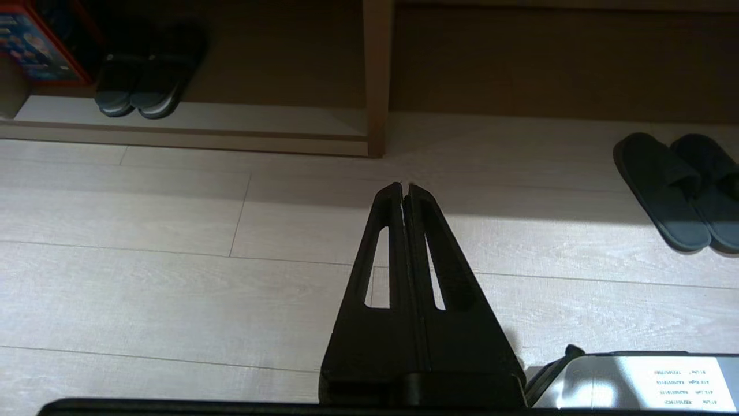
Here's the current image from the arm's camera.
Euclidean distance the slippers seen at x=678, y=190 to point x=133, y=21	1288 millimeters.
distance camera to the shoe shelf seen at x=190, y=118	808 millimeters.
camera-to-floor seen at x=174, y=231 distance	770 millimeters.
